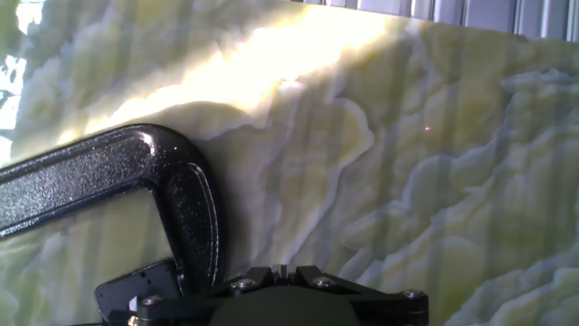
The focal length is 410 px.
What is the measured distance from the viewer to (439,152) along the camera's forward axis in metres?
0.295

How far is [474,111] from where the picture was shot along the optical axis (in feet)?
0.973

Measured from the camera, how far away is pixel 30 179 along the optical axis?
279 millimetres

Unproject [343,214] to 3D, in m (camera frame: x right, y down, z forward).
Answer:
(0.037, 0.039, 0.292)

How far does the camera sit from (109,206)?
11.44 inches

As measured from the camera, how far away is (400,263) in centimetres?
29.0

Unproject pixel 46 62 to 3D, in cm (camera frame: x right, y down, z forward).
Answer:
(-17.8, -7.0, 29.8)

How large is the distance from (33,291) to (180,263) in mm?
113

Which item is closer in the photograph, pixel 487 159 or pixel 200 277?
pixel 200 277

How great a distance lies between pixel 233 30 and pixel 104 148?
0.404 ft

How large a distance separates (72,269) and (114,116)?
11.1 cm

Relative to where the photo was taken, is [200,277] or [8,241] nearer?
[200,277]

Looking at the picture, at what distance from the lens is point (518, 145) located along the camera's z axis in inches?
11.63

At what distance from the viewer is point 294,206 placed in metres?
0.293

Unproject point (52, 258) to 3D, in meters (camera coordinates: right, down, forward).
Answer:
(-0.168, 0.070, 0.289)

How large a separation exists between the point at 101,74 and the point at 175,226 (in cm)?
12.4

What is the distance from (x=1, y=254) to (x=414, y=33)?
13.21 inches

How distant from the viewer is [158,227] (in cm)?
29.1

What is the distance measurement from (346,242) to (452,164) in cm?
9.5

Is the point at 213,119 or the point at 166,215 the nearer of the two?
the point at 166,215

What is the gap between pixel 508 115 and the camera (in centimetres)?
29.7
